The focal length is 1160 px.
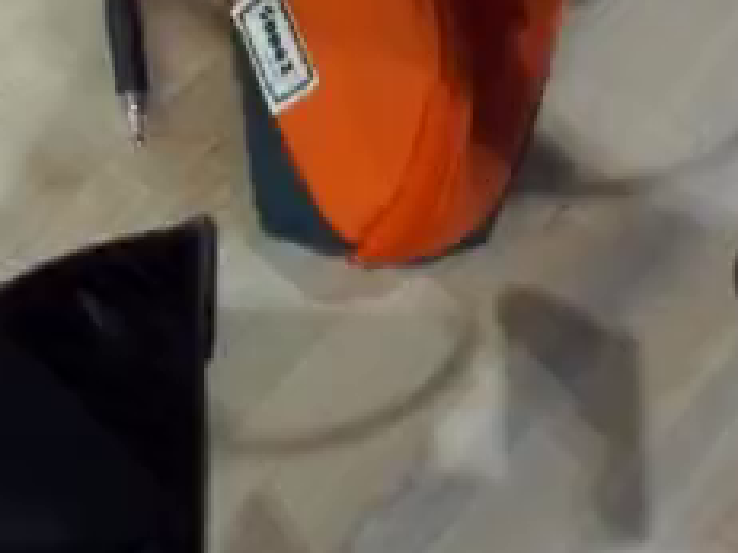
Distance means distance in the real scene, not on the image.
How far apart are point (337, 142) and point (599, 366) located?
12.1cm

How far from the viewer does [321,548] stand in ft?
1.221

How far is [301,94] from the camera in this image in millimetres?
345

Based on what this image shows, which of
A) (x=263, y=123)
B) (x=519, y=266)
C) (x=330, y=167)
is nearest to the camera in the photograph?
(x=330, y=167)

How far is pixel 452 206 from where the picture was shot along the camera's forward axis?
336 millimetres

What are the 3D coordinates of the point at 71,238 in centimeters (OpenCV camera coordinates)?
(-9.6, -1.2, 37.0)

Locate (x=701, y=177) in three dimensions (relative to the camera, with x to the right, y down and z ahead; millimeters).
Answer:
(112, -35, 414)

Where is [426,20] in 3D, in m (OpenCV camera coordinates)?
(0.015, -0.069, 0.314)

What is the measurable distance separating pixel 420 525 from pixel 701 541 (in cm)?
9.1

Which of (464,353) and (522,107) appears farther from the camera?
(464,353)

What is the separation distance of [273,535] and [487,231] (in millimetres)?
118

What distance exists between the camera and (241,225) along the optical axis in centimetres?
38.1

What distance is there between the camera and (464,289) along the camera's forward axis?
392 mm

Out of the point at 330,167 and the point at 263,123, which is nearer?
the point at 330,167

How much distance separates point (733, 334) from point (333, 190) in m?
0.150

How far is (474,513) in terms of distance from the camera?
0.383 m

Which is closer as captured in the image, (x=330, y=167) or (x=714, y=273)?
(x=330, y=167)

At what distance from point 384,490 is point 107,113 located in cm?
15.2

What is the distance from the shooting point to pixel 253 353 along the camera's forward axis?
1.234 feet

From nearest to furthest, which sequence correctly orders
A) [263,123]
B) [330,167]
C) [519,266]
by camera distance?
[330,167] < [263,123] < [519,266]

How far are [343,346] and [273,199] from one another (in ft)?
0.177

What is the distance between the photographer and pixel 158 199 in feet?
1.238

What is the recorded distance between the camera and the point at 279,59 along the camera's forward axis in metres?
0.348
